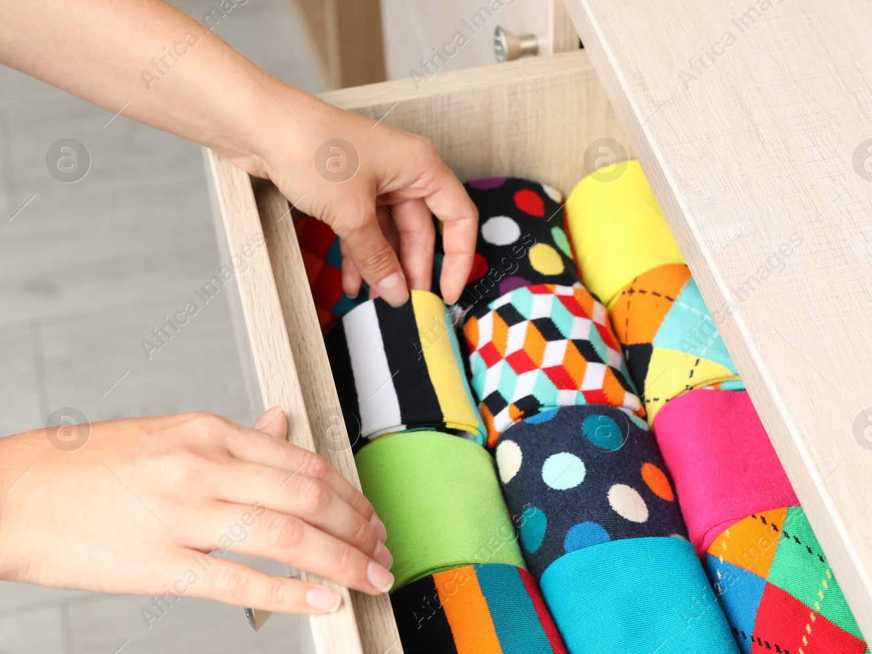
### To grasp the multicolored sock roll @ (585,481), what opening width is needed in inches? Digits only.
3.3

